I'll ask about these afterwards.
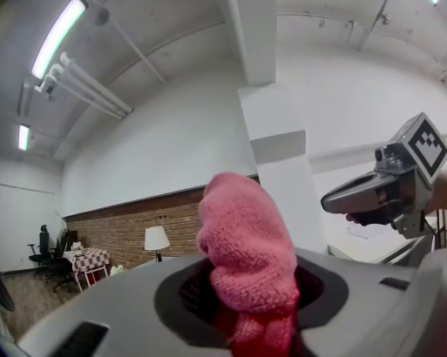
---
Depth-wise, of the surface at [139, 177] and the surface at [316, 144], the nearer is the surface at [316, 144].
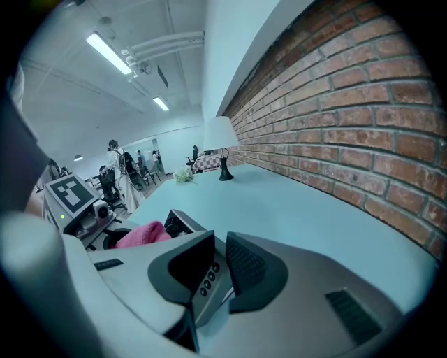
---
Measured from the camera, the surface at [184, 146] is 14.6 feet away.
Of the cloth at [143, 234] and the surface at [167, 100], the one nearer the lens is the cloth at [143, 234].
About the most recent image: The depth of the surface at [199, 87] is 8.9 feet.
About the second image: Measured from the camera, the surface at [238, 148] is 3.8 feet away.
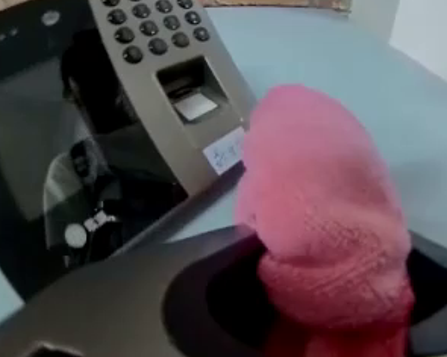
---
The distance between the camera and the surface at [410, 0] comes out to 0.8 feet.
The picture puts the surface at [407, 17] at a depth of 0.9 feet.
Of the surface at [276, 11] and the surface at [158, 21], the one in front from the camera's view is the surface at [158, 21].
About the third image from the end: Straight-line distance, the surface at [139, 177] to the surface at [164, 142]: 1.6 feet.
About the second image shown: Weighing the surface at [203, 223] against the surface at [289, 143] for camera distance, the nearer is the surface at [203, 223].
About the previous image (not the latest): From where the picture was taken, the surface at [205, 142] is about 1.8 feet away.
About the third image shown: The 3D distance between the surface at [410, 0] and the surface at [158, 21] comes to 1.6 feet.
